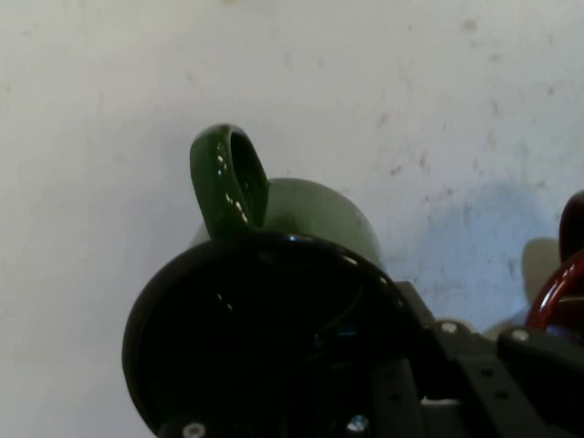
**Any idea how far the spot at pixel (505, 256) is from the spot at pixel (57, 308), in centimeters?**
A straight line from the spot at pixel (505, 256) to the spot at pixel (57, 308) would be 24.8 centimeters long.

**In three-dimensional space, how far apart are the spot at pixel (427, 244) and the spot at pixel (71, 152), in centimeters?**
The spot at pixel (427, 244) and the spot at pixel (71, 152) are 22.4 centimeters apart.

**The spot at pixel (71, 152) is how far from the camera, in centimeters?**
The distance between the lens and the spot at pixel (71, 152) is 34.9 centimeters.

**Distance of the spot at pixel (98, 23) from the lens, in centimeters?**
The range from the camera to the spot at pixel (98, 23) is 37.5 centimeters.

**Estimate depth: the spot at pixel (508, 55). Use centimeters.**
In this image, the depth of the spot at pixel (508, 55) is roughly 31.6 centimeters.

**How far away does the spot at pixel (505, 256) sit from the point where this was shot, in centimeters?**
The camera sees the spot at pixel (505, 256) at a depth of 28.4 centimeters.

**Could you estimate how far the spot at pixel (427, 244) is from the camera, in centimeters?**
By my estimate, the spot at pixel (427, 244) is 29.3 centimeters from the camera.

